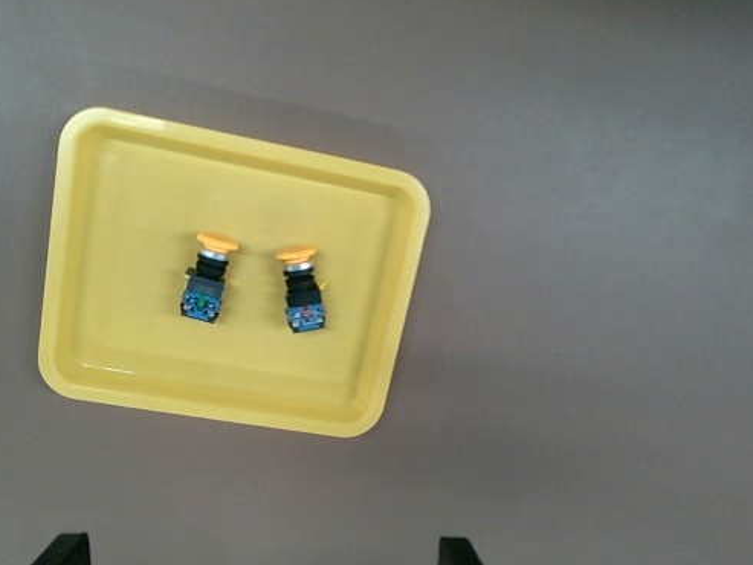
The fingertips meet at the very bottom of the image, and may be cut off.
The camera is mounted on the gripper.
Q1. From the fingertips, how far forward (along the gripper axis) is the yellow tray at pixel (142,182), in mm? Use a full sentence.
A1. In the pointing direction, the distance still to close between the jaws and the yellow tray at pixel (142,182) is 398 millimetres.

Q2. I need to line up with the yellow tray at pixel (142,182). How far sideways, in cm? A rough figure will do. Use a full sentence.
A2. Relative to the jaws, the side-to-side position of the yellow tray at pixel (142,182) is 14 centimetres left.

